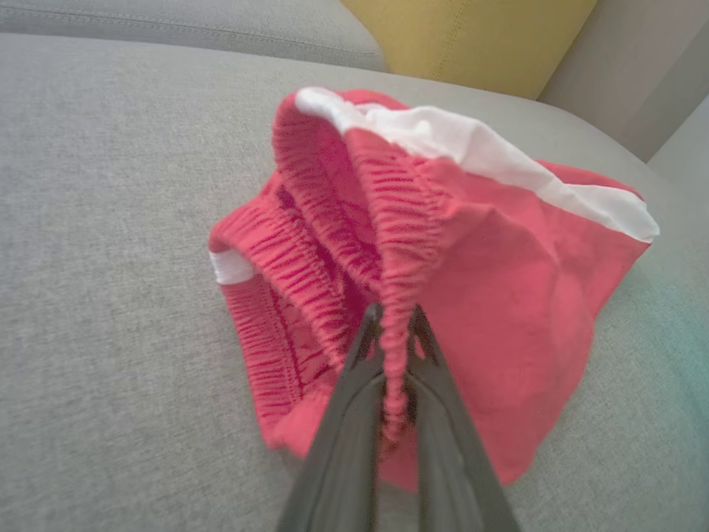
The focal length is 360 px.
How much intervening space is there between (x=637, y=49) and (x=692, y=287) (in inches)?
20.47

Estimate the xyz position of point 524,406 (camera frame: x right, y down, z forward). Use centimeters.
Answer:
(6.0, 5.0, 12.0)

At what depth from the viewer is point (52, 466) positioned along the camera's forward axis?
0.10 meters

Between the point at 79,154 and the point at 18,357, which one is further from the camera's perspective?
the point at 79,154

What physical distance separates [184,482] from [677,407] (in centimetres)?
26.5

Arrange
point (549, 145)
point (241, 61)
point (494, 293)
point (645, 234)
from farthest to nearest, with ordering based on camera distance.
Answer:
point (549, 145), point (241, 61), point (645, 234), point (494, 293)

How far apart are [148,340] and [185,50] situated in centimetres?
26.3

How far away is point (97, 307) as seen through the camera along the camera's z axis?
137 millimetres

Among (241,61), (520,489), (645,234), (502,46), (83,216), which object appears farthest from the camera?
(502,46)

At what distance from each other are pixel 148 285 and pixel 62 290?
0.090 ft

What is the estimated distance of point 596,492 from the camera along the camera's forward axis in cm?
14.8

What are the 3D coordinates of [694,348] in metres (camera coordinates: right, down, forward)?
(0.251, 0.060, 0.232)

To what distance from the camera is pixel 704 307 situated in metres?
0.27

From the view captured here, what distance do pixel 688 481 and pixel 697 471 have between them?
0.01 m

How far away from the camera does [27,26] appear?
1.248ft

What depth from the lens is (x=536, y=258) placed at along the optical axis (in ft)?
0.39

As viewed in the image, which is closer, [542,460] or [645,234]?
[542,460]

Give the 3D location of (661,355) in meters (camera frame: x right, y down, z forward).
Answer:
(0.206, 0.059, 0.215)

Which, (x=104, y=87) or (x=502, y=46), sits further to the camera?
(x=502, y=46)

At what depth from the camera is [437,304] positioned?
0.369 feet

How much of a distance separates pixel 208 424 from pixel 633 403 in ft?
0.71

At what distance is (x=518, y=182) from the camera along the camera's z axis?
0.15 meters

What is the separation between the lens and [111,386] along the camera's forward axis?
0.12 m
